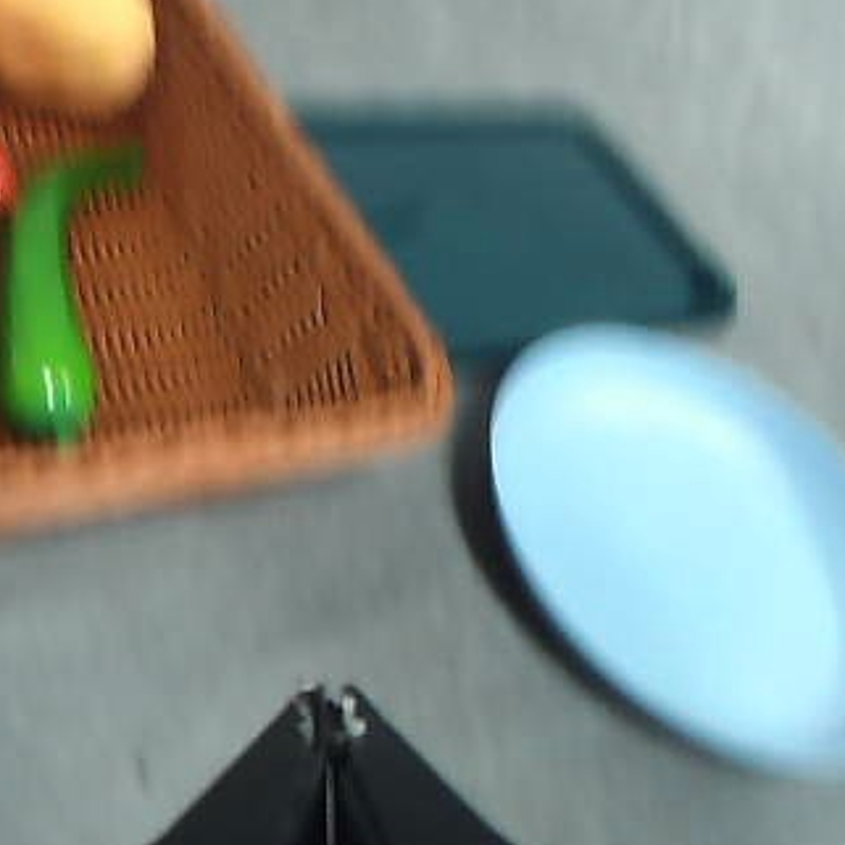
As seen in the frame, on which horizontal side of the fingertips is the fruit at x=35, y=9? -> Left
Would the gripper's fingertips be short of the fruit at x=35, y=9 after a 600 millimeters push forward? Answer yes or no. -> No
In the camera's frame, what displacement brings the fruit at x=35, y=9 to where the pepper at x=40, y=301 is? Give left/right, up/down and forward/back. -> 16 millimeters right, 115 millimeters down, 60 millimeters back
